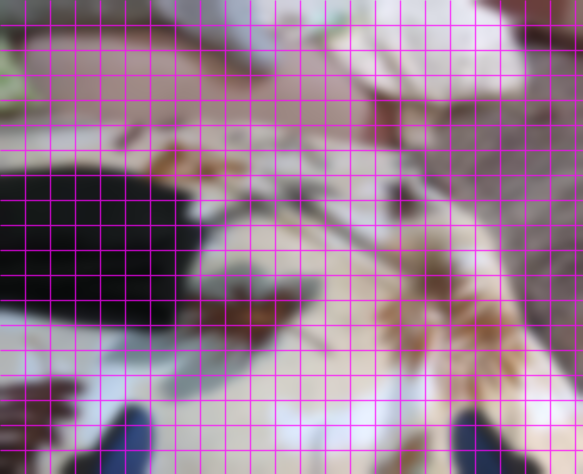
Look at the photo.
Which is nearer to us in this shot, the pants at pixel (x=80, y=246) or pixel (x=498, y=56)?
The pants at pixel (x=80, y=246).
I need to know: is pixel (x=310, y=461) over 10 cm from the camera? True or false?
True.
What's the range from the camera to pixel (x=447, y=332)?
28.7 cm.
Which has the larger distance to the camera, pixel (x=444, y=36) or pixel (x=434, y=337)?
Pixel (x=444, y=36).
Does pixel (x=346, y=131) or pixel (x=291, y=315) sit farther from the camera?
Pixel (x=346, y=131).
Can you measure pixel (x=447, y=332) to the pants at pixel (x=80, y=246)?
25.1 cm.
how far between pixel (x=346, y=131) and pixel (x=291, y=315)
51.6 cm.
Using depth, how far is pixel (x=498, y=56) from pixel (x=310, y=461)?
68.0 cm.
